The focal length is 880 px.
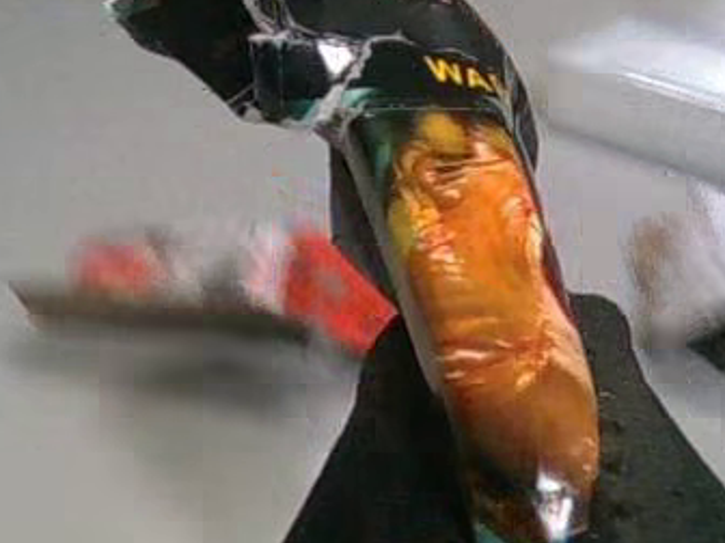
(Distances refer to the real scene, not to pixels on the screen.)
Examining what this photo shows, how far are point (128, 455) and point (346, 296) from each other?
7.4 cm

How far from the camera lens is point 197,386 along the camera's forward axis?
0.234 meters

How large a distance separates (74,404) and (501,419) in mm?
188

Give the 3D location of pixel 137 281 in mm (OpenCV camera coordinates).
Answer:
(-66, 3, 260)

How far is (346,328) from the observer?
0.238 metres

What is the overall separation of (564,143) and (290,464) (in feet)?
0.755

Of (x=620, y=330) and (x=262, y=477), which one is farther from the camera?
(x=262, y=477)

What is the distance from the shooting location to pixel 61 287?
24.9cm

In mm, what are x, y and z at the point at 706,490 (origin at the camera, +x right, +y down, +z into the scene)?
(25, 16, 63)

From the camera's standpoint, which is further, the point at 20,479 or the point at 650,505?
the point at 20,479

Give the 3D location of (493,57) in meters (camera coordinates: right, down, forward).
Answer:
(0.012, -0.020, 0.083)

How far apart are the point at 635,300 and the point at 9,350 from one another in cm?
18.9

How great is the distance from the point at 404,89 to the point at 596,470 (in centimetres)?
3.7

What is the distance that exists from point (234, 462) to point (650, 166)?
0.242 metres

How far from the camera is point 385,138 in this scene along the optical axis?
74 mm

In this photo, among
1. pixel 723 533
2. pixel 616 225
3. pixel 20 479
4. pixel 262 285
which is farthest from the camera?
pixel 616 225

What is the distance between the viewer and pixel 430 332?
0.210 ft

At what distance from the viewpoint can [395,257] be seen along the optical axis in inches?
2.69

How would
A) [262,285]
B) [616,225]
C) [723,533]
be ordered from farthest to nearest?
[616,225] → [262,285] → [723,533]

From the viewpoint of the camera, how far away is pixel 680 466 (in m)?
0.064

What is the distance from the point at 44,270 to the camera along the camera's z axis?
27.5 cm

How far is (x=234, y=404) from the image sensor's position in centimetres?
22.9

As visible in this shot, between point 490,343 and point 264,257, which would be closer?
point 490,343
